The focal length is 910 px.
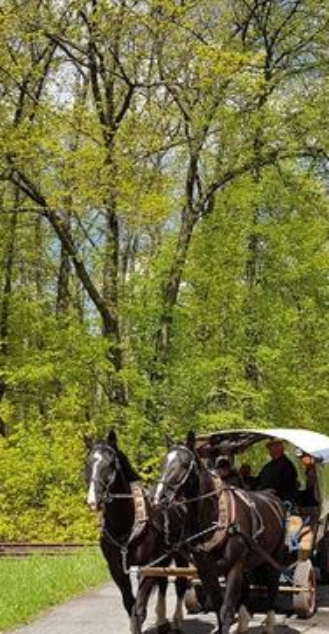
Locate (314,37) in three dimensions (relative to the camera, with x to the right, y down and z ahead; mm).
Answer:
(4239, -7801, 26797)

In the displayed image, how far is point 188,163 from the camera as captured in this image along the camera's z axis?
29.2 metres

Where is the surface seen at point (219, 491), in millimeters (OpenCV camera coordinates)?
(603, 1903, 9809)

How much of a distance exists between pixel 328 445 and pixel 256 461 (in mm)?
11743

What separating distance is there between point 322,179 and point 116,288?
318 inches

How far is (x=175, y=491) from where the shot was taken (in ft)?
30.3

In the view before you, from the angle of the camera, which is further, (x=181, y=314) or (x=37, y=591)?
(x=181, y=314)

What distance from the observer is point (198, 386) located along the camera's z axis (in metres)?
22.8

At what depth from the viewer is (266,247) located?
26.8 metres

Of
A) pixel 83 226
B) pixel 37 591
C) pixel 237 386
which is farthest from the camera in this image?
pixel 83 226

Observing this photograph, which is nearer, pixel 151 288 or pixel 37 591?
pixel 37 591

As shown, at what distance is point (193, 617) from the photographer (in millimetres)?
12135

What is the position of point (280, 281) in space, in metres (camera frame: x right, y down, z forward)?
(3.38, -1.02, 26.65)

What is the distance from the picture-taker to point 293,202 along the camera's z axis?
89.0 ft

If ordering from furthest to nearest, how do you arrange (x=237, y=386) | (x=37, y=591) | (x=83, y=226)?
(x=83, y=226) > (x=237, y=386) > (x=37, y=591)

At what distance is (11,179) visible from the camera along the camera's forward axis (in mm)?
23826

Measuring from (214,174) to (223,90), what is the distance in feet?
9.73

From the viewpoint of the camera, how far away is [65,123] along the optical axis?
23.5m

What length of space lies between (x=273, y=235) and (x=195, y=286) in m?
2.79

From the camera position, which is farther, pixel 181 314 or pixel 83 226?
pixel 83 226

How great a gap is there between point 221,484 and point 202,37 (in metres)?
18.6

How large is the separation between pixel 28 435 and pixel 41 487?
1598mm

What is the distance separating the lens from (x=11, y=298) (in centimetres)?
2759
